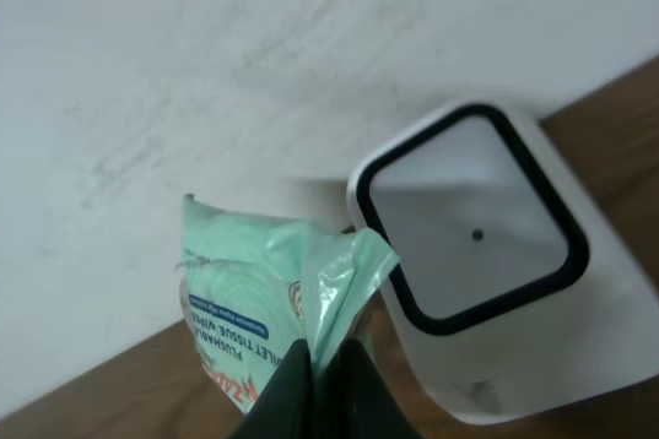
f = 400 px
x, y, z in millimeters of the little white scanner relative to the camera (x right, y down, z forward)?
(75, 33, 142)
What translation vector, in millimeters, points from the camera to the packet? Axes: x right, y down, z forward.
(-10, 15, 110)
